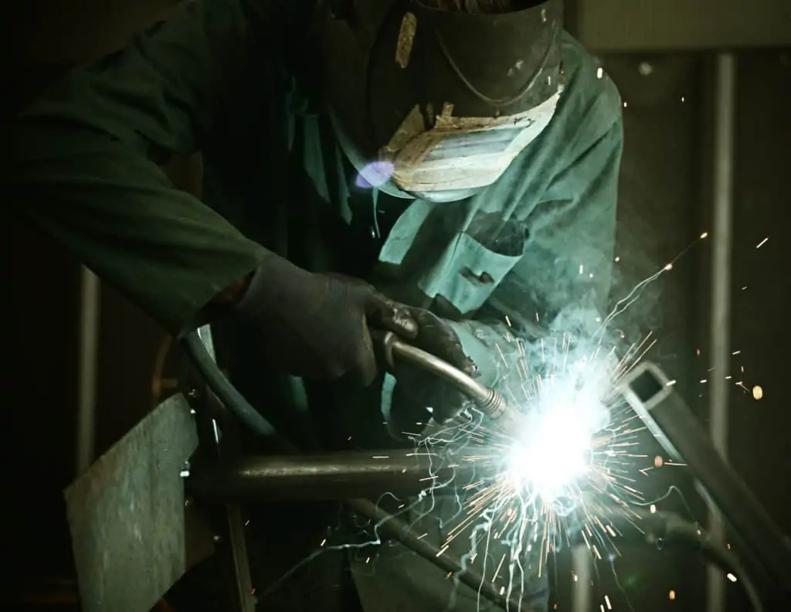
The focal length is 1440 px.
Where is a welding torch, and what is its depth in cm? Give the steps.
Location: (450, 376)
Edges: (371, 331), (521, 420)
Size in pixels = sqrt((521 - 371)**2 + (420 - 331)**2) = 174 px
Actual size ~ 24.8 cm
Depth = focal length * actual size / size in pixels = 1440 * 24.8 / 174 = 205.2 cm
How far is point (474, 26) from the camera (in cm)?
192.9
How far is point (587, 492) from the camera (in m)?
2.381
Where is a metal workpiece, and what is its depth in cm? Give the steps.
Location: (328, 475)
Edges: (186, 482), (480, 470)
Size in pixels = sqrt((480 - 186)**2 + (482 - 470)**2) = 294 px
Actual size ~ 42.2 cm
Depth = focal length * actual size / size in pixels = 1440 * 42.2 / 294 = 206.7 cm
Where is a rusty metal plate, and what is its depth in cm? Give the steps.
Location: (135, 514)
Edges: (108, 609), (167, 399)
Size in pixels = sqrt((167 - 108)**2 + (609 - 399)**2) = 218 px
Actual size ~ 29.3 cm
Depth = focal length * actual size / size in pixels = 1440 * 29.3 / 218 = 193.5 cm
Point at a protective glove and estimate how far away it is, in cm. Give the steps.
Location: (320, 321)
Edges: (242, 297), (415, 337)
Size in pixels = sqrt((415 - 242)**2 + (337 - 297)**2) = 178 px
Actual size ~ 25.0 cm
Depth = focal length * actual size / size in pixels = 1440 * 25.0 / 178 = 202.2 cm
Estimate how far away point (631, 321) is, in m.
2.957
